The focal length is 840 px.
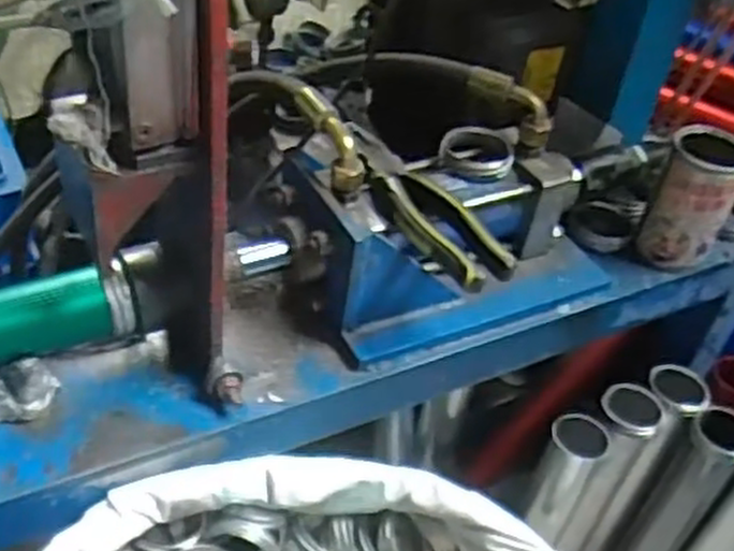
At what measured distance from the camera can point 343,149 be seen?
2.040 ft

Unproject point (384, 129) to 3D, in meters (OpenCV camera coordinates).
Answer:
(0.019, -0.166, 0.963)

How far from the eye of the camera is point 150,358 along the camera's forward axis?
622 mm

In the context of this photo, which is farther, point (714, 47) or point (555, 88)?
point (714, 47)

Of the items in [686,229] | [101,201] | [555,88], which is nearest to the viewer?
[101,201]

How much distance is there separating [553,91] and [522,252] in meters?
0.20

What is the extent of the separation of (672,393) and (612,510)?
0.488ft

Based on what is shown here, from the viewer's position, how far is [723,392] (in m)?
0.90

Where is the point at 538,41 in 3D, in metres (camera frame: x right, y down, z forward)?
(0.155, -0.215, 0.797)

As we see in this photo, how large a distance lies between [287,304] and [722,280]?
43.1cm

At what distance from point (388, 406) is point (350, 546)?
0.390 feet

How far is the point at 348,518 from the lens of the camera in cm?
61.2

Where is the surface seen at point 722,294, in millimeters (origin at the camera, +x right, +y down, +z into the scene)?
(345, 19, 864)

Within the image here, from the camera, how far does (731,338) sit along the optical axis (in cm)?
93.5

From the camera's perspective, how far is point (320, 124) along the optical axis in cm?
62.7

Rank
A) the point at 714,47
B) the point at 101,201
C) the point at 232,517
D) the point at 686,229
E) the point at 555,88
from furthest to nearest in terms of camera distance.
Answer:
the point at 714,47
the point at 555,88
the point at 686,229
the point at 232,517
the point at 101,201

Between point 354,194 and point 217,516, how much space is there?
25.9 cm

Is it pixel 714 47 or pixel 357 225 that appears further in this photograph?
pixel 714 47

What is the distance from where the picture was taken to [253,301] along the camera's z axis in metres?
0.68

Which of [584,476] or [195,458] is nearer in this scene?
[195,458]

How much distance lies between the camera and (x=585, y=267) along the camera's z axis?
29.16 inches

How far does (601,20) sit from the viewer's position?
0.78 m

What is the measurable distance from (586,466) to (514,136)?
0.34m
